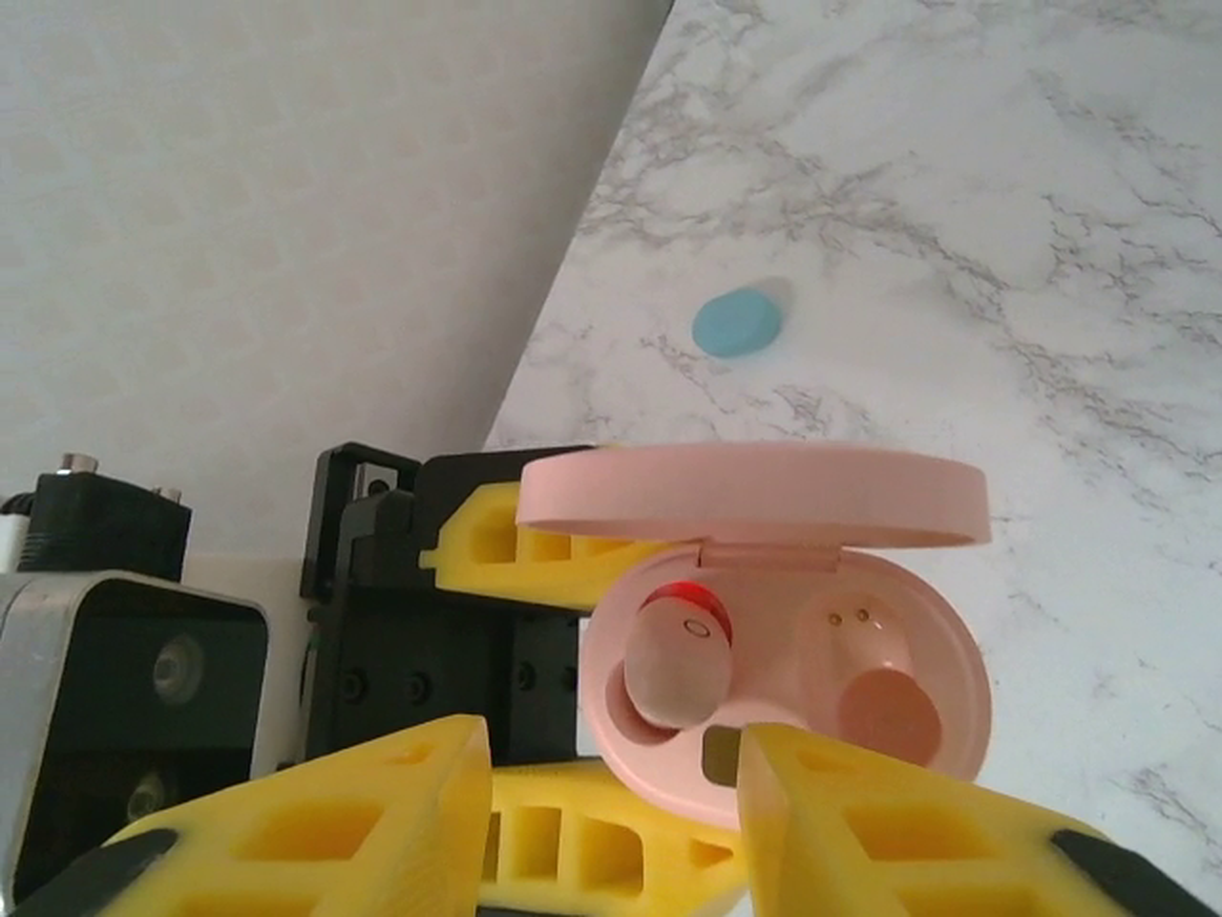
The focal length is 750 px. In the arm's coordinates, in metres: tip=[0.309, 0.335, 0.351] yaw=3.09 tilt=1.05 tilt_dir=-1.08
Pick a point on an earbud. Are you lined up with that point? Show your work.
Earbud: pixel (676, 654)
Where the gripper would land if it went straight down: (692, 743)
Gap right in the image ~ 0.000 m
Gap up in the image ~ 0.012 m
Image right, in the arm's axes = (cos(yaw), sin(yaw)) = (cos(3.09), sin(3.09)) = (-0.999, 0.052)
Image up, in the arm's axes = (-sin(yaw), cos(yaw)) = (-0.052, -0.999)
Move = gap right * image right + gap up * image up = 0.000 * (-0.999, 0.052) + 0.012 * (-0.052, -0.999) = (-0.001, -0.012) m
Goal = tip + move = (0.309, 0.335) + (-0.001, -0.012) = (0.308, 0.323) m
Distance to move = sqrt((-0.001)**2 + (-0.012)**2) = 0.012 m
Lined up (within 0.02 m)? 0.012 < 0.02, so yes
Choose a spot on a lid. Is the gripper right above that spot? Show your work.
Lid: pixel (821, 495)
Where the gripper would land if it went straight down: (692, 743)
Gap right in the image ~ 0.034 m
Gap up in the image ~ 0.023 m
Image right, in the arm's axes = (cos(yaw), sin(yaw)) = (cos(3.09), sin(3.09)) = (-0.999, 0.052)
Image up, in the arm's axes = (-sin(yaw), cos(yaw)) = (-0.052, -0.999)
Move = gap right * image right + gap up * image up = 0.034 * (-0.999, 0.052) + 0.023 * (-0.052, -0.999) = (-0.035, -0.021) m
Goal = tip + move = (0.309, 0.335) + (-0.035, -0.021) = (0.274, 0.314) m
Distance to move = sqrt((-0.035)**2 + (-0.021)**2) = 0.041 m
Lined up (within 0.02 m)? 0.041 >= 0.02, so no
